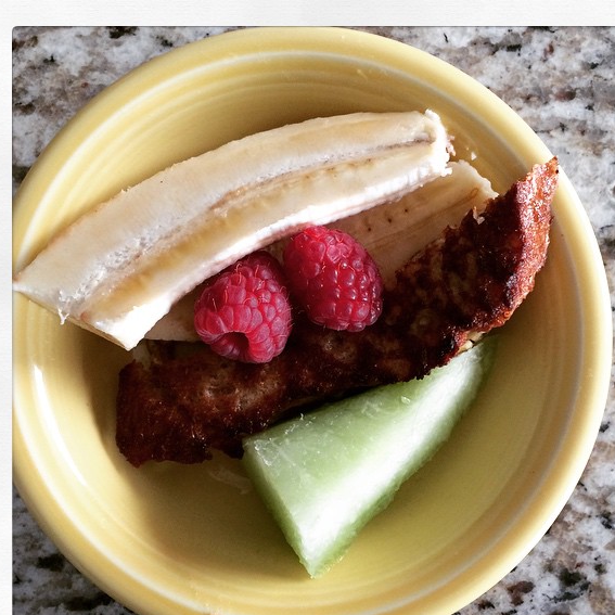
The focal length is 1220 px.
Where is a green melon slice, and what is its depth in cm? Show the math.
Pixel: (357, 456)
Opposite edges: (274, 516), (494, 349)
Size in pixels = √((494 − 274)² + (516 − 349)²) = 276 px
Physical size ≈ 6.3 cm
Distance = focal length × physical size / size in pixels = 1220 × 6.3 / 276 = 27.8 cm
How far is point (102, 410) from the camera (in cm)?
28.4
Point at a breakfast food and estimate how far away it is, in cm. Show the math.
Pixel: (344, 360)
Opposite edges: (119, 448), (549, 230)
Size in pixels = √((549 − 119)² + (448 − 230)²) = 482 px
Physical size ≈ 11.0 cm
Distance = focal length × physical size / size in pixels = 1220 × 11.0 / 482 = 27.8 cm
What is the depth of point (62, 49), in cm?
30.8
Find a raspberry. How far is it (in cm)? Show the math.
Pixel: (245, 310)
Opposite edges: (232, 358), (263, 251)
Size in pixels = √((263 − 232)² + (358 − 251)²) = 111 px
Physical size ≈ 2.4 cm
Distance = focal length × physical size / size in pixels = 1220 × 2.4 / 111 = 26.4 cm
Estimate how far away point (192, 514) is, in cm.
28.3
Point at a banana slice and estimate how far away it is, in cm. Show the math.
Pixel: (226, 213)
Opposite edges: (30, 297), (437, 122)
Size in pixels = √((437 − 30)² + (297 − 122)²) = 443 px
Physical size ≈ 9.8 cm
Distance = focal length × physical size / size in pixels = 1220 × 9.8 / 443 = 27.0 cm
